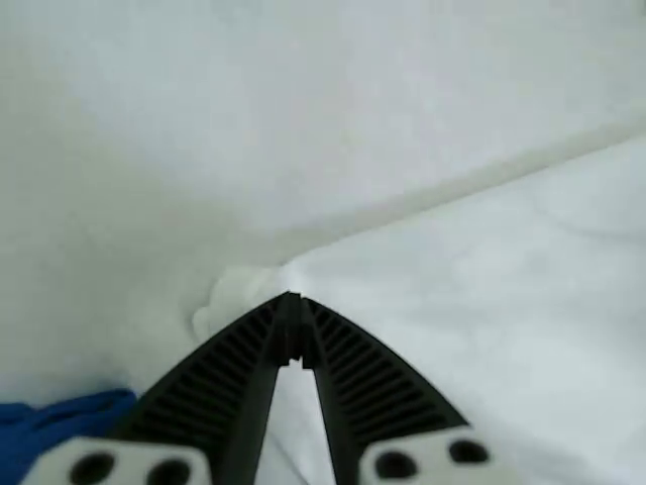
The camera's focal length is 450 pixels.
Less than 9 cm between the lens and the blue shirt near [61, 419]?
[A] Yes [B] No
B
depth from camera for the surface at [549, 102]
[A] 12.7 cm [B] 6.7 cm [C] 3.5 cm
A
From the surface at [37, 198], how far is the surface at [495, 467]?
[A] 24.9 cm [B] 14.2 cm
B
If you stretched a string from the blue shirt near [61, 419] straight to the surface at [410, 215], how long would it be?
[A] 6.8 cm [B] 13.3 cm [C] 26.1 cm [D] 3.4 cm
B
what depth is the surface at [37, 198] at
[A] 9.2 cm [B] 14.0 cm [C] 21.4 cm
B
What's the 3D distance the surface at [549, 102] to the surface at [435, 99]?
[A] 3.1 cm [B] 1.9 cm
A
Depth check: is the surface at [435, 99] in front of the surface at [21, 328] from the camera's point of view?
[A] Yes [B] No
A
